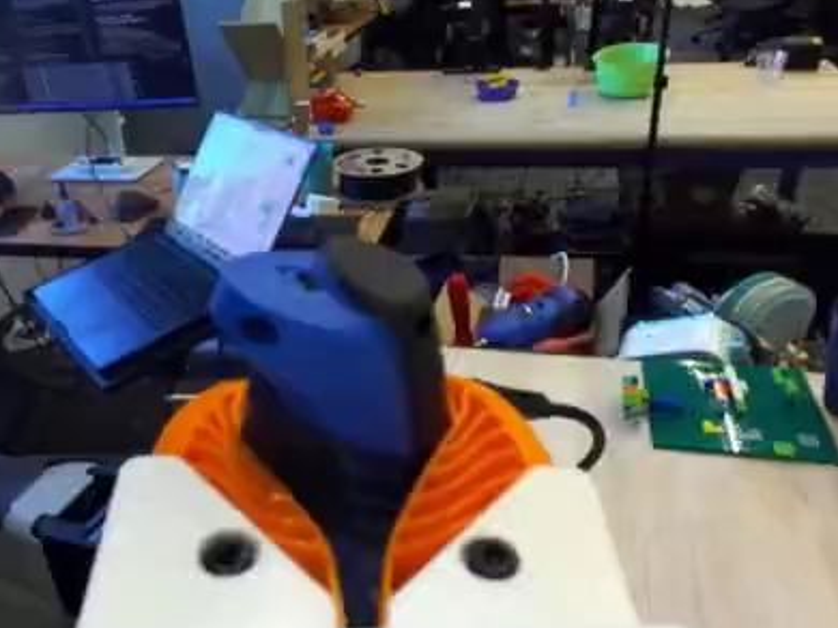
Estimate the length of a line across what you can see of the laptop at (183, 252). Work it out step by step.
Actual size: about 41.8 cm
Opposite edges: (76, 356), (300, 140)
Apparent size = sqrt((300 - 76)^2 + (356 - 140)^2) = 311 px
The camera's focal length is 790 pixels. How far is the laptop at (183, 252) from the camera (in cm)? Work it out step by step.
Depth = focal length * actual size / apparent size = 790 * 41.8 / 311 = 106.2 cm
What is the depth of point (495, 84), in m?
2.296
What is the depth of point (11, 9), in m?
1.835
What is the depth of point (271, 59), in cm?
221.6
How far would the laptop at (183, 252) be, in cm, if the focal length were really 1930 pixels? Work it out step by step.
Depth = focal length * actual size / apparent size = 1930 * 41.8 / 311 = 259.4 cm
